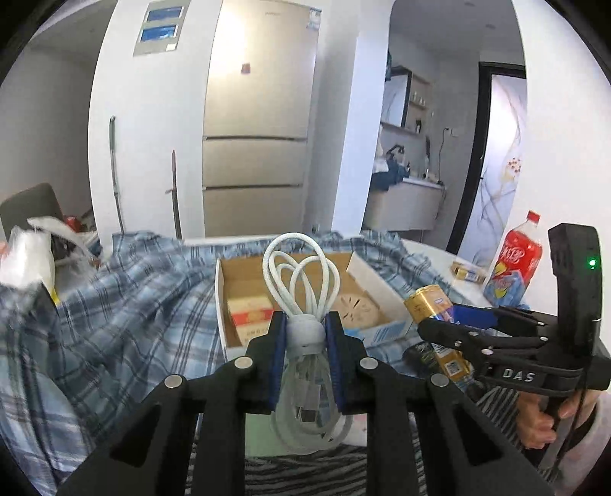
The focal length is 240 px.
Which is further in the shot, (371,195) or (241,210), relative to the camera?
(371,195)

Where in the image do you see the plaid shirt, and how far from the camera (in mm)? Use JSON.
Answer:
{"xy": [126, 313], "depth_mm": 240}

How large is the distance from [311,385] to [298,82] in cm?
125.0

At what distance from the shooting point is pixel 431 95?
1.651m

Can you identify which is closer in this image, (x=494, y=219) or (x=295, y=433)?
(x=295, y=433)

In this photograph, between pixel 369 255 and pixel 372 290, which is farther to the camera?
pixel 369 255

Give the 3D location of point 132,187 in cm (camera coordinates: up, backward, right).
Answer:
(48.9, -125.0, -119.7)

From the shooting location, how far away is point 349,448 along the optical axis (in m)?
0.150

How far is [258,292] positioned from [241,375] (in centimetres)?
28.9

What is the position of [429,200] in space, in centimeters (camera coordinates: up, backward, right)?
(46.4, -168.3, 100.5)

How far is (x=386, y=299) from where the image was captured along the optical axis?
1.115 feet

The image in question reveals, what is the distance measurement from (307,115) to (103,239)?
1672mm

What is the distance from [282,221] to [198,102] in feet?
3.280

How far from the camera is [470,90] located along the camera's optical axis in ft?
4.255

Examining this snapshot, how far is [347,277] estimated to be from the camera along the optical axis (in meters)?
0.424

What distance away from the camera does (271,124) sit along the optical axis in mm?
1002

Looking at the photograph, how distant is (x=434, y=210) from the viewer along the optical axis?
1.766 m

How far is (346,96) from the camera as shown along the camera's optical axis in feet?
3.760

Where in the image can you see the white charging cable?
(302, 282)
